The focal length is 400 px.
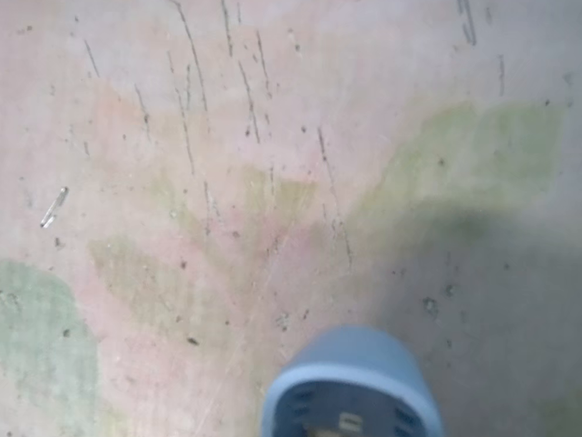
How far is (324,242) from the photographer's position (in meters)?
0.10

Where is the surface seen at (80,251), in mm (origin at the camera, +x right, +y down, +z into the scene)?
(-58, 9, 113)

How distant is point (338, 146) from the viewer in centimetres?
10.1

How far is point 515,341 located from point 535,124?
0.05 metres

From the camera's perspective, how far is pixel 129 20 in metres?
0.12

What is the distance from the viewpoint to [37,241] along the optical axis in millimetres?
116

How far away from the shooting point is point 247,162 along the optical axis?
0.10 meters

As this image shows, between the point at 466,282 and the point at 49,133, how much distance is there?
0.385ft

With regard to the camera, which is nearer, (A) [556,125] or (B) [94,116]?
(A) [556,125]

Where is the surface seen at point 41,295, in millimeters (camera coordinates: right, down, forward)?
(-70, 21, 114)

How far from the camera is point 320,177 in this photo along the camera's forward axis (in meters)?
0.10

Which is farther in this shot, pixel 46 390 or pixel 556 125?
pixel 46 390

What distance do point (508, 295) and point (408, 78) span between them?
5.3 centimetres

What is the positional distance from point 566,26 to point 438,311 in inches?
2.61

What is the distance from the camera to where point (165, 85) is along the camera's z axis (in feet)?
0.37

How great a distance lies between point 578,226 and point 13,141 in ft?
0.49

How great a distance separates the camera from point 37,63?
121mm

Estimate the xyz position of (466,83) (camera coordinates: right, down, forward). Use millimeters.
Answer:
(41, -29, 96)

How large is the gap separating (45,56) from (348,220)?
0.10 meters

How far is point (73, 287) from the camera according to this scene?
0.11 meters
